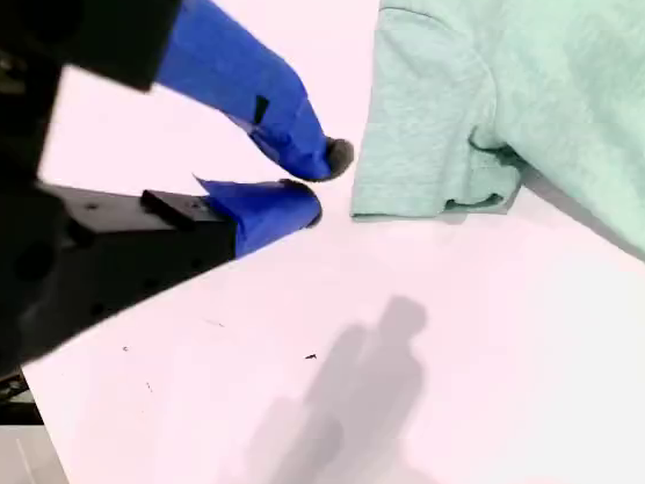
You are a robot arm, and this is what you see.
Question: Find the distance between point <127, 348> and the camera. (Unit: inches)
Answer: The camera is 11.4 inches from point <127, 348>.

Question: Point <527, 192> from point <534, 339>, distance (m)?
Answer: I'd say 0.052 metres.

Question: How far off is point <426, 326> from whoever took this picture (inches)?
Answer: Approximately 6.8 inches.

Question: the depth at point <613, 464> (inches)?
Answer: Roughly 5.2 inches.

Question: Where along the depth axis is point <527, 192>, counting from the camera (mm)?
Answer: About 161 millimetres.

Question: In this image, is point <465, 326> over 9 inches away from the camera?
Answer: nope

